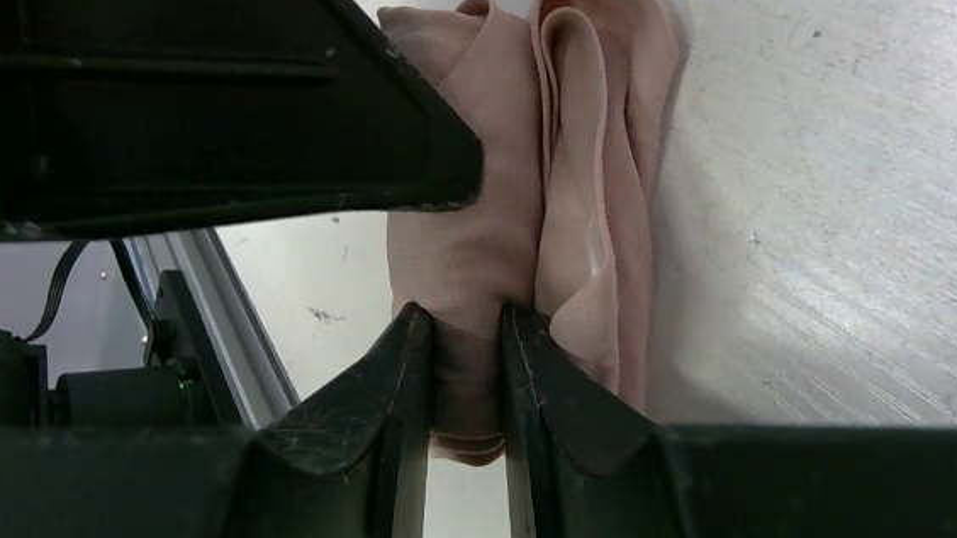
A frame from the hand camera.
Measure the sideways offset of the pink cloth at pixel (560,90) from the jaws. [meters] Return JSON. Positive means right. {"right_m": 0.021}
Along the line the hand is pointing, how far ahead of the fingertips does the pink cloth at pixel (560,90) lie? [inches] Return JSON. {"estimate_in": 1.1}
